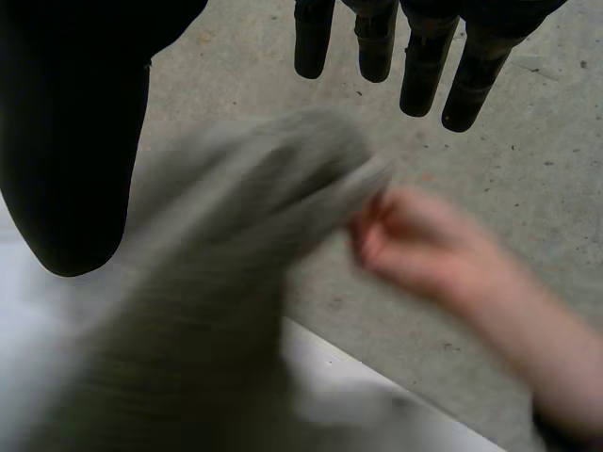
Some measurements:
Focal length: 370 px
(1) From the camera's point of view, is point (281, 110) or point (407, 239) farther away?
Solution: point (281, 110)
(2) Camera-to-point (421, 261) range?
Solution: around 22.5cm
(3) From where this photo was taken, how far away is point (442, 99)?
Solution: around 59.1cm
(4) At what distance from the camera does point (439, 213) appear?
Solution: around 22.9cm
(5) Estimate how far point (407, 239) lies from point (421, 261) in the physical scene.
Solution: around 1.8cm
